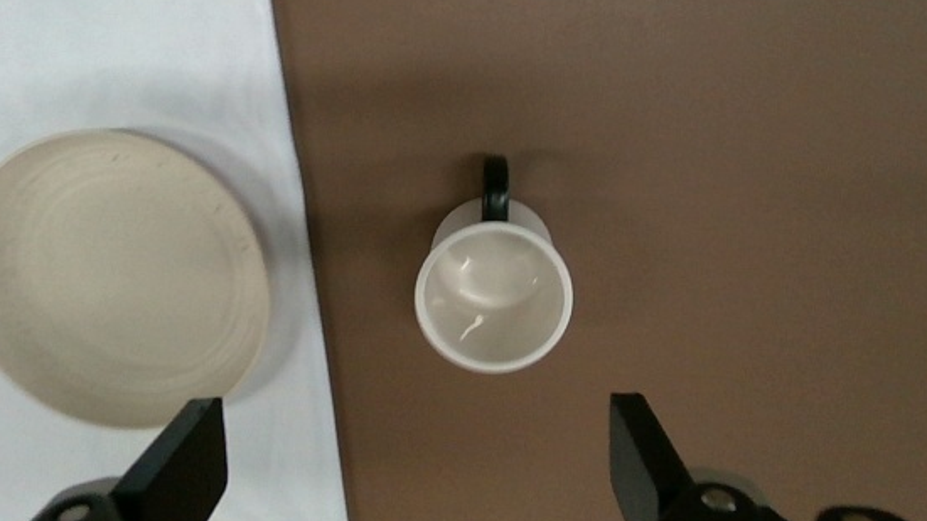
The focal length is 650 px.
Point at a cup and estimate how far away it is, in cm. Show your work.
Pixel: (492, 285)
Opposite edges: (446, 218), (534, 362)
Size in the image = sqrt((534 - 446)^2 + (362 - 218)^2) = 169 px
True size: about 11.0 cm
Distance = focal length * true size / size in the image = 650 * 11.0 / 169 = 42.3 cm
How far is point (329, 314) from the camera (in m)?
0.485
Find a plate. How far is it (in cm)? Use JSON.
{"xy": [113, 284], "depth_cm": 47.6}
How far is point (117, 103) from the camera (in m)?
0.452
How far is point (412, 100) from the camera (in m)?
0.451
